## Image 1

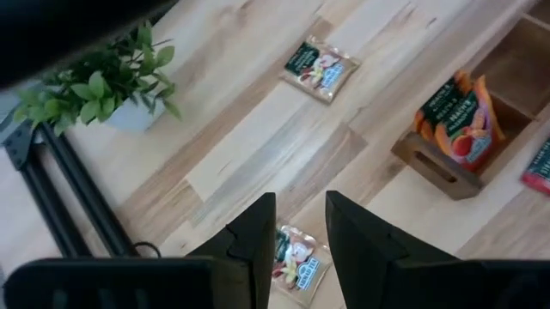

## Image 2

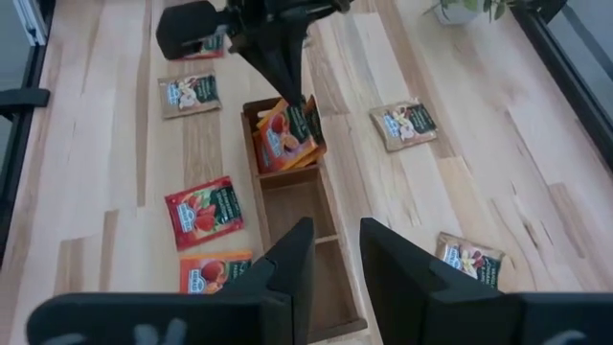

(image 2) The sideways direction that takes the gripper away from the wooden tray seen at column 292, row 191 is right.
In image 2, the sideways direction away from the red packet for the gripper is right.
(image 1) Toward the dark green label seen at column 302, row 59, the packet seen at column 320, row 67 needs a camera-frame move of 0.8 inches left, 0.5 inches up and 0.4 inches forward.
